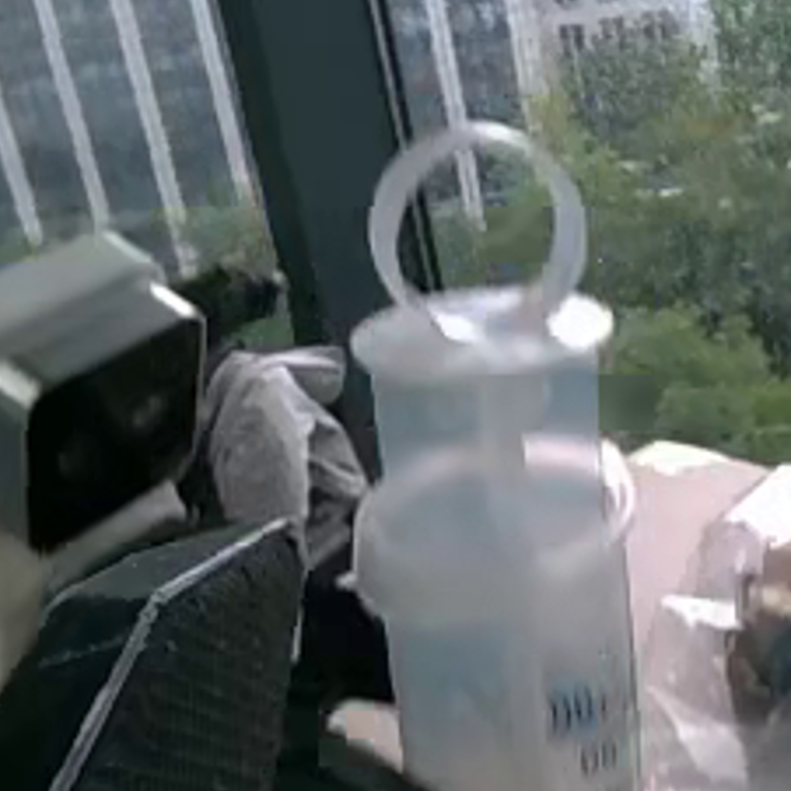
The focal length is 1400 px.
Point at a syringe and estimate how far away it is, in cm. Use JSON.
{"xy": [495, 523], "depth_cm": 22.5}
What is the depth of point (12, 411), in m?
0.23
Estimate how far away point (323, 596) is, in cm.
27.2
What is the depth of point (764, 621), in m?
0.54
